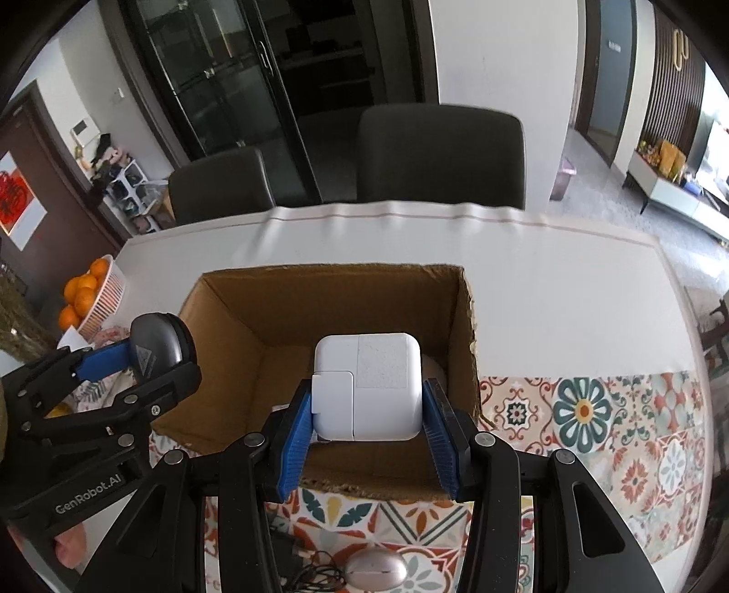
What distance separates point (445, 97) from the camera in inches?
34.22

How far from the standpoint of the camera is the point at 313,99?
2.432m

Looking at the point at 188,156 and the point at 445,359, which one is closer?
the point at 445,359

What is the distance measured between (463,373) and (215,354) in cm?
23.0

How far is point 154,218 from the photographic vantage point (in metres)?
1.465

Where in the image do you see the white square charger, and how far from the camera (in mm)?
(367,388), 105 mm

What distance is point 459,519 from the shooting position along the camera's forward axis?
21.6 cm

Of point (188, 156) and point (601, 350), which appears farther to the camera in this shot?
point (188, 156)

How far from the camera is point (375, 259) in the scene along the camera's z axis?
40.5 centimetres

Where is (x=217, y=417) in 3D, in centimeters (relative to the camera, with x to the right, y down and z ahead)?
(-15.7, 10.7, 24.9)

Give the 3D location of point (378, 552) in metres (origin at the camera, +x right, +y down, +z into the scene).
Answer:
(0.009, 0.226, 0.196)

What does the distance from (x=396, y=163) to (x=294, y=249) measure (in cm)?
31.3

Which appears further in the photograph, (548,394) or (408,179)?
(408,179)

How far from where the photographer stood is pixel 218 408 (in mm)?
251

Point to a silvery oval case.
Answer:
(375, 569)

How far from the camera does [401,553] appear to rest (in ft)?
0.677

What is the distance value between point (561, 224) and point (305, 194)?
5.116ft

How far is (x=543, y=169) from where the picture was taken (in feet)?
3.429

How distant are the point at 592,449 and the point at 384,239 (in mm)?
411
